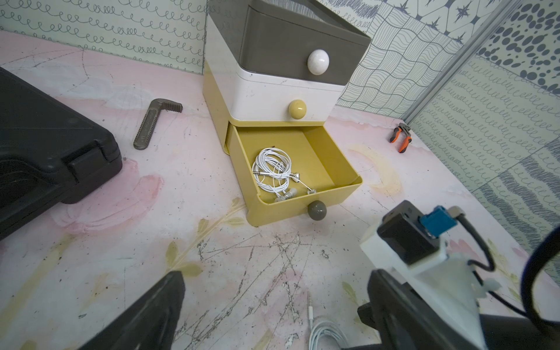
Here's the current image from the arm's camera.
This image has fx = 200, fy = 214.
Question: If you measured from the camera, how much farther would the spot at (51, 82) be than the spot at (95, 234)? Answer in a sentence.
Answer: Depth difference is 108 mm.

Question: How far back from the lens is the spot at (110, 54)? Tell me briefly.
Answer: Depth: 420 mm.

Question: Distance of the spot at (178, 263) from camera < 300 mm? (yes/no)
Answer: Yes.

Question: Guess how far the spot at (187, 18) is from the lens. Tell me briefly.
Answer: Looks like 438 mm.

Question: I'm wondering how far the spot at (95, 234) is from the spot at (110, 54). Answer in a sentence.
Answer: My estimate is 395 mm.

